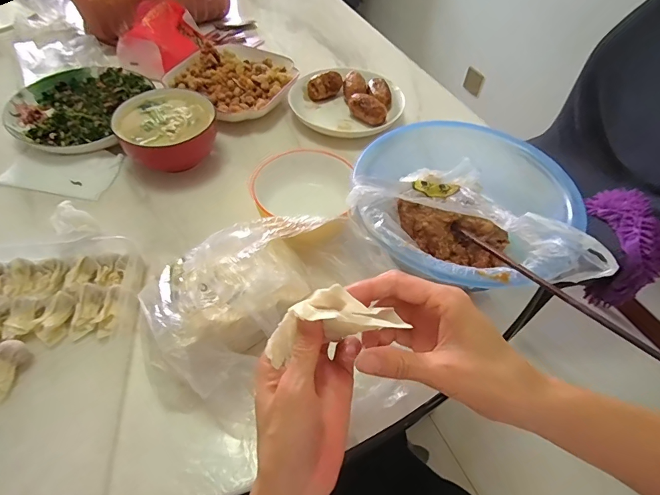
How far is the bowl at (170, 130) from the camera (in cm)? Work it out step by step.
Edge pixels: (111, 128), (216, 128)
Physical span: about 14.3 cm
Span in pixels = 216 - 111 = 105 px
Focal length: about 400 px
Depth = focal length * physical span / span in pixels = 400 * 14.3 / 105 = 54.5 cm
